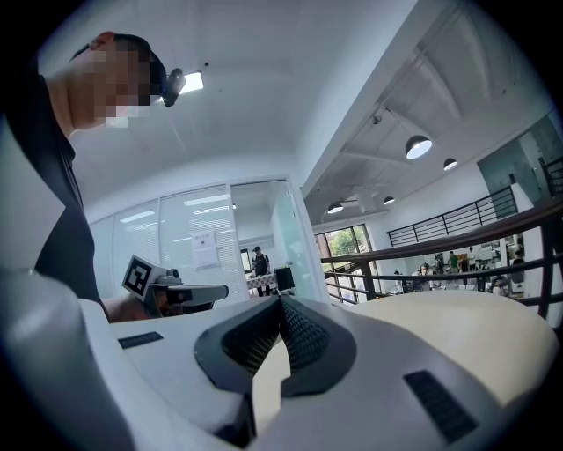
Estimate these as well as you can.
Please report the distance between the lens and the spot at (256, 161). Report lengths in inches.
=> It's about 77.7 inches away.
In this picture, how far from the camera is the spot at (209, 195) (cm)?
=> Approximately 170.9 centimeters.
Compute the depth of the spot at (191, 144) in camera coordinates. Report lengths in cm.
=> The spot at (191, 144) sits about 186.7 centimeters away.
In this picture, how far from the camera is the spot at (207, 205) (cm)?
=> About 166.8 centimeters from the camera.
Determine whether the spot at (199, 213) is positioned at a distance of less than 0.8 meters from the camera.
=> no
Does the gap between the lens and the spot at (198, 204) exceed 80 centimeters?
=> yes
